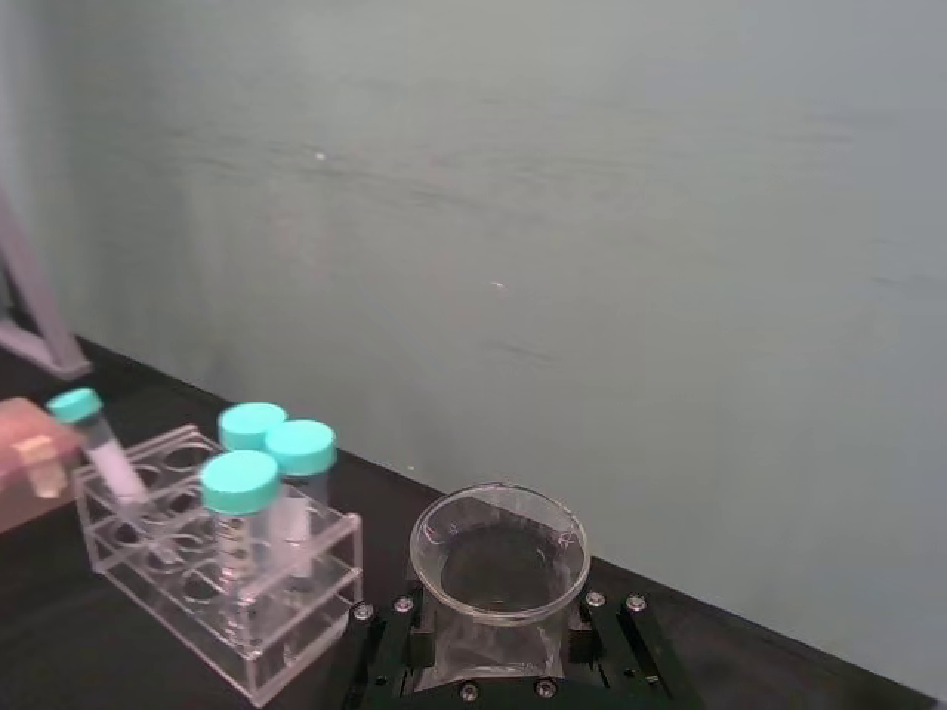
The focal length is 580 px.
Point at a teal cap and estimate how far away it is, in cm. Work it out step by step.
Location: (238, 479)
Endpoints: (202, 486), (279, 479)
Size in the image = sqrt((279 - 202)**2 + (486 - 479)**2) = 77 px
True size ~ 3.3 cm
Distance from the camera = focal length * true size / size in the image = 580 * 3.3 / 77 = 24.9 cm
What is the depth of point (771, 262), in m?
0.61
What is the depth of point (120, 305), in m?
1.32
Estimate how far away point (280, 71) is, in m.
0.86
